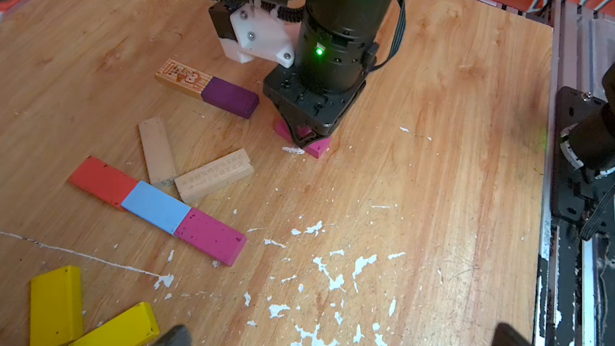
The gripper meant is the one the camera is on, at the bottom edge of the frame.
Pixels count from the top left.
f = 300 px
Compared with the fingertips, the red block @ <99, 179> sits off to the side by 24 cm left.
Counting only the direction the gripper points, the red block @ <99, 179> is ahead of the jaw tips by 20 cm.
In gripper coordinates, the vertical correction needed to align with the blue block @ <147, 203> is 7 cm down.
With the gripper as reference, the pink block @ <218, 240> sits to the left.
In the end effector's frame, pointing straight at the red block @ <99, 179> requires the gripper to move down.
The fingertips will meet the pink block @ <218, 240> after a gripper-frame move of 12 cm left, 10 cm down and 16 cm forward.
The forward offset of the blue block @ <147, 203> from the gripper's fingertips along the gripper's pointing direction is 18 cm.
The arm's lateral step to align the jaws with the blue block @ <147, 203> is 19 cm left.
